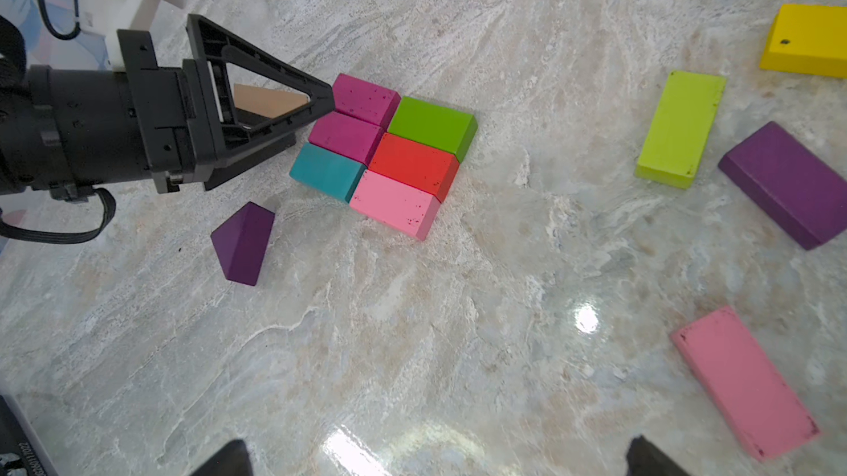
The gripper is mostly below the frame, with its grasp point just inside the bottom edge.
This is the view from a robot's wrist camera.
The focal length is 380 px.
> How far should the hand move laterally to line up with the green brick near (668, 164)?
Right 4.9 inches.
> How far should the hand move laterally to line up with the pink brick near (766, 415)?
Right 5.7 inches.
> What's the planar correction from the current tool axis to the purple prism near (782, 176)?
Right 6.8 inches and up 1.1 inches.
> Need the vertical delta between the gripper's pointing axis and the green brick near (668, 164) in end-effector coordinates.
Up 1.1 inches.
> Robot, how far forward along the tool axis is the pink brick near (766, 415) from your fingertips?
Around 2.4 inches.
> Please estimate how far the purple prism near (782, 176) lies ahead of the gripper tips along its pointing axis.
Around 5.1 inches.
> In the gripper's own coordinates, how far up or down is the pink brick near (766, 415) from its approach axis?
Down 2.2 inches.
